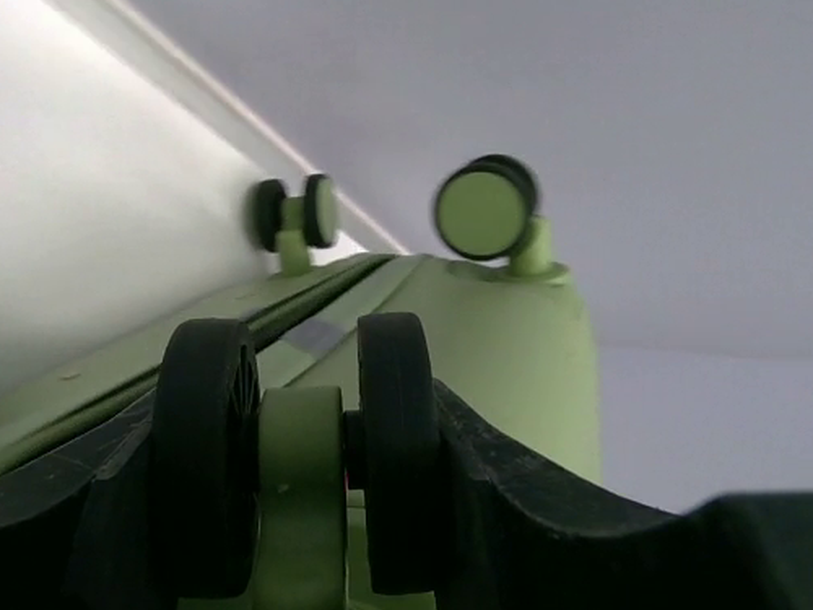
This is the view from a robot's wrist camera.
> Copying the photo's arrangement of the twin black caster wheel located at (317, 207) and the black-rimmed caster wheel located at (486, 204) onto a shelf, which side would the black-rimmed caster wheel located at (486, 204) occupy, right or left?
Right.
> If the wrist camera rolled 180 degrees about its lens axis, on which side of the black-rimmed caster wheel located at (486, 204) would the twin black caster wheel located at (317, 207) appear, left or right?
Right.
